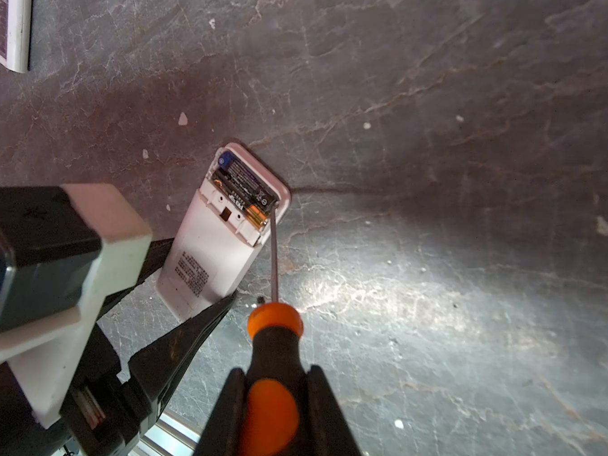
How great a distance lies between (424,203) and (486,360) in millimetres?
72

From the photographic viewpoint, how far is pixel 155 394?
0.458ft

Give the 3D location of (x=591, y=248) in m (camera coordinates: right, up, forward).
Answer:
(0.106, -0.007, 0.127)

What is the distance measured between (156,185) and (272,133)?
0.361 feet

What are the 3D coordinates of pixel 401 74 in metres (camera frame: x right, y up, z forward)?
(0.043, 0.065, 0.140)

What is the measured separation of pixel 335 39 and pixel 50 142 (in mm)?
305

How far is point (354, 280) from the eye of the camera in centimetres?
16.9

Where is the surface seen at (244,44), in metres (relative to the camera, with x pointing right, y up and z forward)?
(-0.035, 0.100, 0.169)

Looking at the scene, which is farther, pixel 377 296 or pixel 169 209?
pixel 169 209

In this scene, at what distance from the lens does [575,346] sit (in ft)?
0.45

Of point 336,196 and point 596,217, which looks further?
point 336,196

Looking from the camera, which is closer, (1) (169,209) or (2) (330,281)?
(2) (330,281)

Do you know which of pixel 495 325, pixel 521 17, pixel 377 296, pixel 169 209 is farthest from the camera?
pixel 169 209

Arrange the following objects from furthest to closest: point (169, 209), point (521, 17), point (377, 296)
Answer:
point (169, 209) > point (377, 296) > point (521, 17)

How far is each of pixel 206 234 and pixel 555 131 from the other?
17.3 centimetres

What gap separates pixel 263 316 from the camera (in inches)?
3.95

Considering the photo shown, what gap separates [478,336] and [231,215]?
137 millimetres

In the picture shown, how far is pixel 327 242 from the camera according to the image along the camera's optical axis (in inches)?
6.75

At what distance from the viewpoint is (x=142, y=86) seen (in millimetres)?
210

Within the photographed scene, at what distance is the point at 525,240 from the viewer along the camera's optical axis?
13.5 cm

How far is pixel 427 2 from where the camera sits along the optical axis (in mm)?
130

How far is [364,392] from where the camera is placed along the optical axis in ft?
0.59

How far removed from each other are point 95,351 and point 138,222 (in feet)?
0.24
